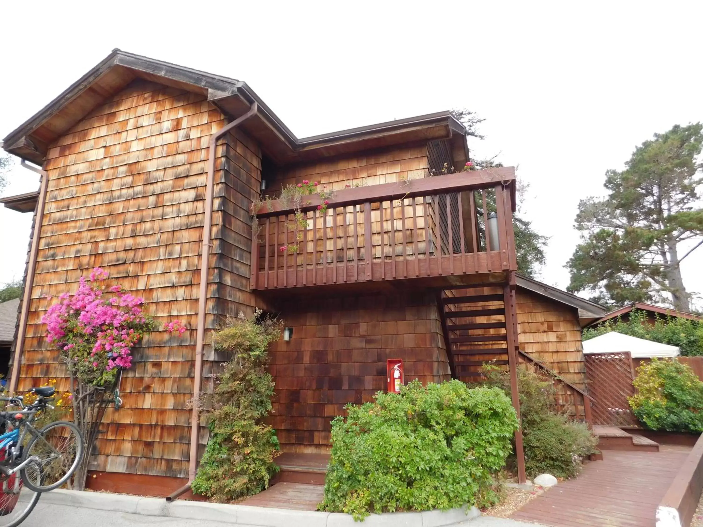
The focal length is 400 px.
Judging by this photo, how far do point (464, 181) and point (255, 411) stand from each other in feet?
12.6

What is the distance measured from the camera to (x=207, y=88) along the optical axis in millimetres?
5664

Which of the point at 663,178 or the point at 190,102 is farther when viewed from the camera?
the point at 663,178

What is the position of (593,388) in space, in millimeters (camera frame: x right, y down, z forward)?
(5539, 2862, 9258)

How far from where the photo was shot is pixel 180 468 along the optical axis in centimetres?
479

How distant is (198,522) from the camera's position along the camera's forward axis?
394 centimetres

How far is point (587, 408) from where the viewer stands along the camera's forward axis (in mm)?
7086

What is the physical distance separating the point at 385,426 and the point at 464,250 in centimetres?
236

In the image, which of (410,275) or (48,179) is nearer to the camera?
(410,275)

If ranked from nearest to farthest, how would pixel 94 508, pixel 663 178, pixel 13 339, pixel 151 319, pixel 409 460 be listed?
1. pixel 409 460
2. pixel 94 508
3. pixel 151 319
4. pixel 13 339
5. pixel 663 178

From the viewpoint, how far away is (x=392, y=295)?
627 cm

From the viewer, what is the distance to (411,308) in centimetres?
611

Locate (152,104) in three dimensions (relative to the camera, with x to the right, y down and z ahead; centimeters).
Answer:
(-316, -253, 642)

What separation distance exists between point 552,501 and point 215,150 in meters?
5.96

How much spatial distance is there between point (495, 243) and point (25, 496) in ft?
20.9

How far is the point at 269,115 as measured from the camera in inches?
237

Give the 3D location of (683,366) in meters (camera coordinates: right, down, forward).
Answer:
(6.71, 2.09, 8.18)

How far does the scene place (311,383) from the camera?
21.1ft

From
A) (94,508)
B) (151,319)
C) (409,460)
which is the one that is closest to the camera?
(409,460)

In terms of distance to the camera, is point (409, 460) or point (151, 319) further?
point (151, 319)

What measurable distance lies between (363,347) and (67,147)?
6018mm

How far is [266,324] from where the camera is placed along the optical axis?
6023 mm

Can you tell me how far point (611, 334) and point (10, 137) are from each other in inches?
578
